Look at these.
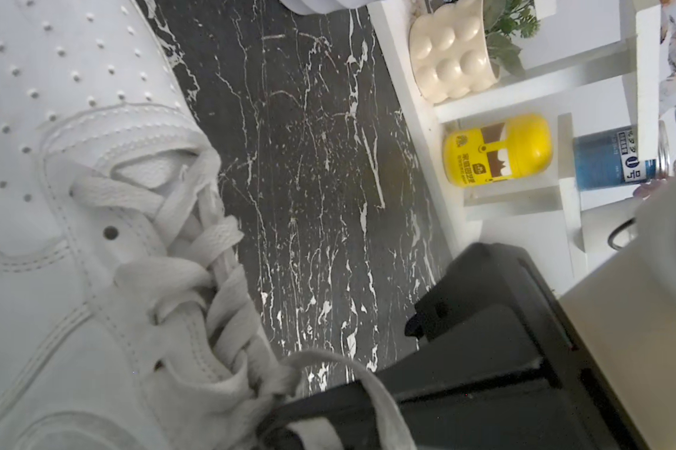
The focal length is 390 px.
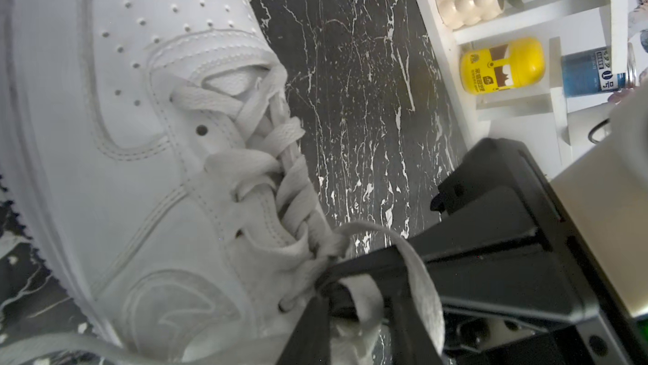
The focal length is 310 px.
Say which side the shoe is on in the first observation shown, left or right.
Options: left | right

left

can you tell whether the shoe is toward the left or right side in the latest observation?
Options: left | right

left

